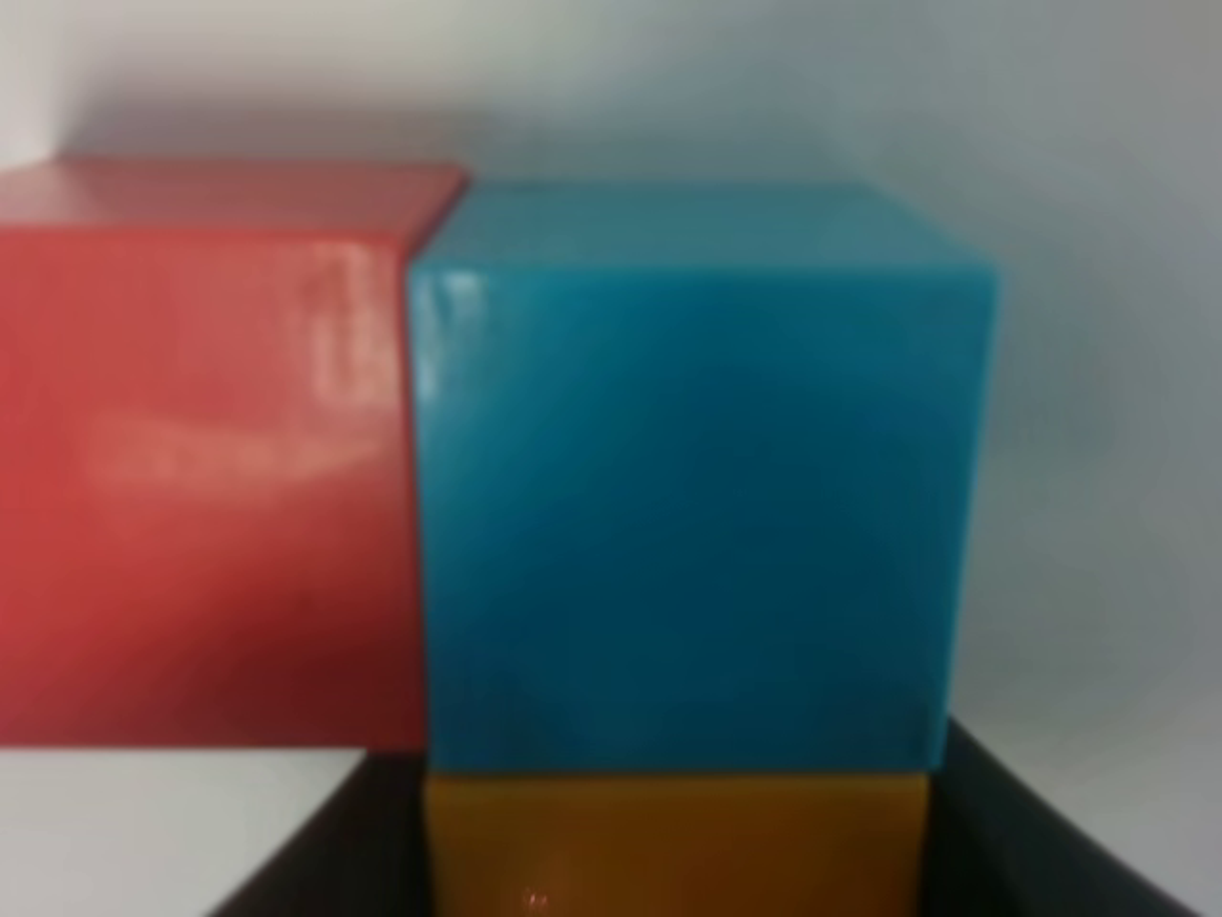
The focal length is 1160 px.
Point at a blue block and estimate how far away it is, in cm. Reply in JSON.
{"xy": [699, 478], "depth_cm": 8.5}
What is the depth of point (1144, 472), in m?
0.13
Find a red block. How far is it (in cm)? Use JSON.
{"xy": [201, 459], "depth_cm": 8.4}
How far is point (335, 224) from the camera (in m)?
0.08
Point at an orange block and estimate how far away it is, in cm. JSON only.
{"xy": [671, 843], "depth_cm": 9.6}
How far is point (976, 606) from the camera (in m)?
0.13
